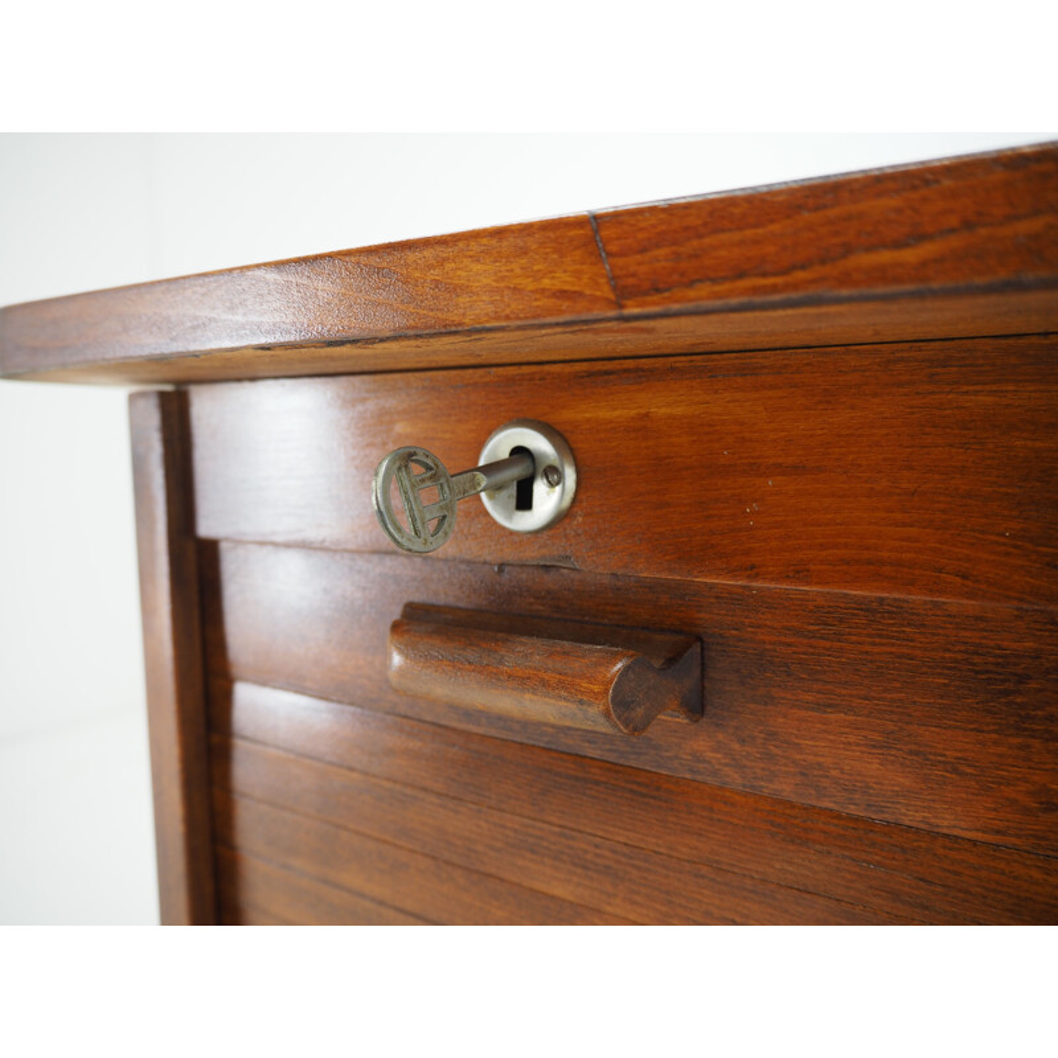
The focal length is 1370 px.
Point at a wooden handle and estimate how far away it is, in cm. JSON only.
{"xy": [545, 667], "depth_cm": 33.9}
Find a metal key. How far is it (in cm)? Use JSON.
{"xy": [446, 487], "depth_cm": 33.3}
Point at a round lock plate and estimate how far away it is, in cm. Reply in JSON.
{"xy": [544, 482], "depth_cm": 36.1}
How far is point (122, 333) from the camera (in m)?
0.371
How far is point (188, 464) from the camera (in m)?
0.448
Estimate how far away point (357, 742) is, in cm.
42.5
